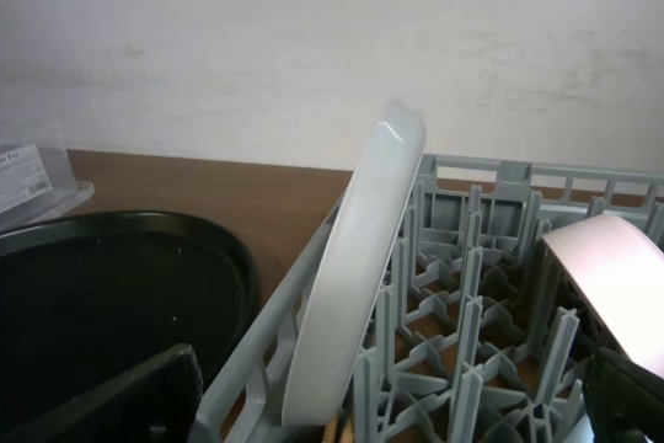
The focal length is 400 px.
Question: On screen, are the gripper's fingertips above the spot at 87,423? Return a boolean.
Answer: true

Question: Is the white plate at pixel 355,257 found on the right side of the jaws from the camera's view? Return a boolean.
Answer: false

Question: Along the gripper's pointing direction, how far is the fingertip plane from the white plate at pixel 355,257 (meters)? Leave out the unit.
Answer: 0.049

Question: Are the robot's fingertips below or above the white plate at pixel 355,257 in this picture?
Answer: below

